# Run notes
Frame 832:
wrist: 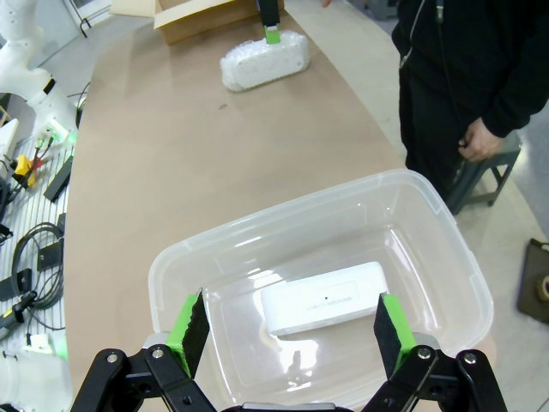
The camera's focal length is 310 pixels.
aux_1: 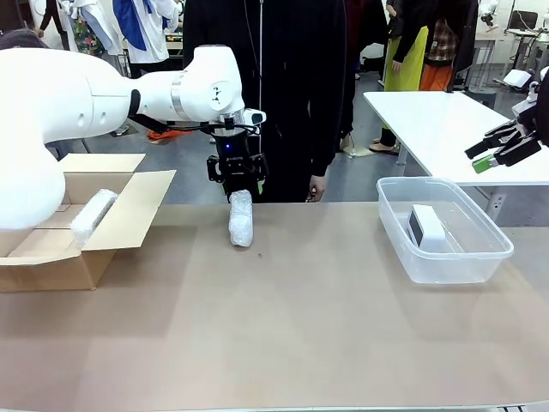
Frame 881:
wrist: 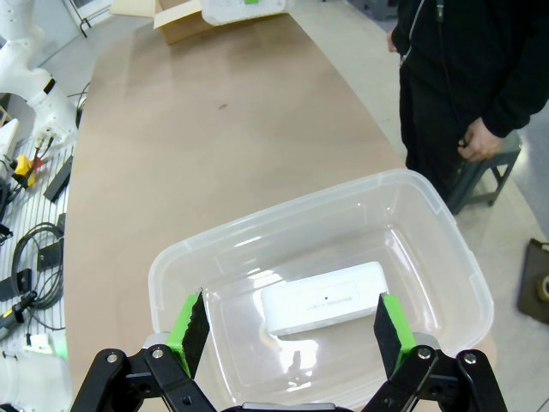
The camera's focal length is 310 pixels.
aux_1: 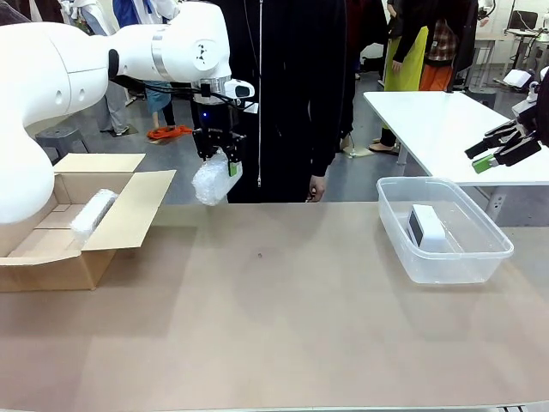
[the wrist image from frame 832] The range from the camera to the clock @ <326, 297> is 12.0 in.
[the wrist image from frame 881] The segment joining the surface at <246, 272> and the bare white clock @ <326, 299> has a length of 5.2 in.
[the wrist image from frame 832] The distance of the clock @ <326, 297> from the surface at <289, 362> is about 4.2 in.
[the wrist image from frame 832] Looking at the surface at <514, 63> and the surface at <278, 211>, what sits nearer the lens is the surface at <278, 211>.
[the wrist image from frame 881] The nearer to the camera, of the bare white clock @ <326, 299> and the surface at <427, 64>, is the bare white clock @ <326, 299>.
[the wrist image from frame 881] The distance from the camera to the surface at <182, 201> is 18.8 in.
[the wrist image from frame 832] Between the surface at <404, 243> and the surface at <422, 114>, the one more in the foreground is the surface at <404, 243>.
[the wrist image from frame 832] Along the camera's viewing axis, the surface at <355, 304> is 11.8 in out.
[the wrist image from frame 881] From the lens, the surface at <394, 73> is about 71.2 in away.
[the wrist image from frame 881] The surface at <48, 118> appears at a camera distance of 29.9 in.
